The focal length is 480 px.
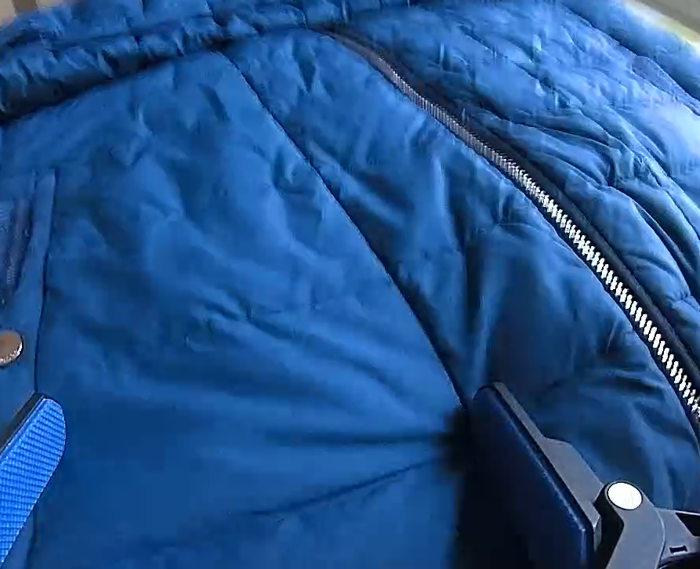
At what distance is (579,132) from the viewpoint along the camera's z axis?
18.0cm

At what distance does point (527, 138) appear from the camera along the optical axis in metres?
0.173

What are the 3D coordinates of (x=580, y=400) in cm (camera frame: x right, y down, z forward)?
(5.8, 2.9, 10.9)

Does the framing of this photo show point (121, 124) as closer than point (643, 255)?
No

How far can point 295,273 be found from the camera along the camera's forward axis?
0.443ft

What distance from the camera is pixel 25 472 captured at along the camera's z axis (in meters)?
0.079

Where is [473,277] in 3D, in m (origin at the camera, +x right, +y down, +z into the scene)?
(0.035, -0.002, 0.133)

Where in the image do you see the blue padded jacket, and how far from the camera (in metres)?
[266,247], 0.143 metres

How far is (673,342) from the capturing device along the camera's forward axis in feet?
0.376

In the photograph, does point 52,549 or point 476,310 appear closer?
point 52,549

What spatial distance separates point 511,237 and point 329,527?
0.096 meters

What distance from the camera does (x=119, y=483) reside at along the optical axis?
0.310ft

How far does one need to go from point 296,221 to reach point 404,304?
0.045 meters

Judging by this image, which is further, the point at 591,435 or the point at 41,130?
the point at 41,130

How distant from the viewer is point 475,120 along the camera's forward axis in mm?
187

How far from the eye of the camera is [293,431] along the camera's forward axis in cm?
10.4

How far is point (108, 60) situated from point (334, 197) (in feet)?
0.546
